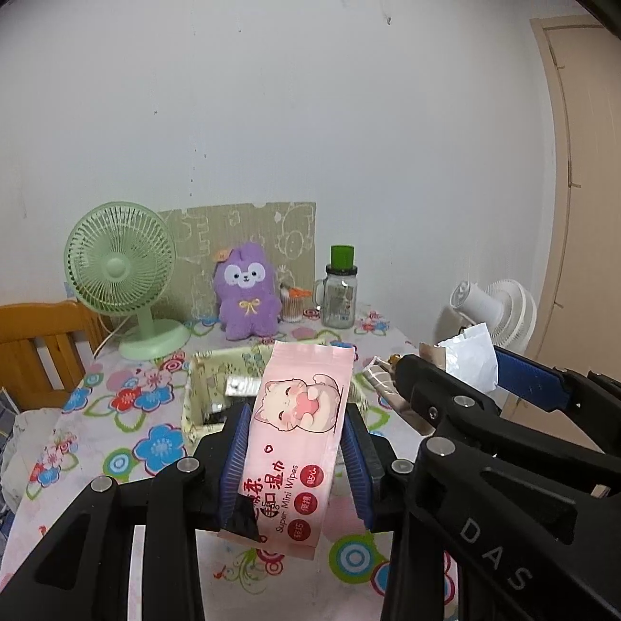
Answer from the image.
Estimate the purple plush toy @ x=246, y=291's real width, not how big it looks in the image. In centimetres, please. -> Around 13.1 centimetres
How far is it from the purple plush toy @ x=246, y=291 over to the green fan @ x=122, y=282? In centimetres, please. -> Around 26.3 centimetres
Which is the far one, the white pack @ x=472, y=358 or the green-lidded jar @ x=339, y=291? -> The green-lidded jar
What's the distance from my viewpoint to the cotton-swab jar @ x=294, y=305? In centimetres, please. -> Around 69.2 centimetres
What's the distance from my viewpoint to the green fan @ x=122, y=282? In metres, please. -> Around 0.444 metres
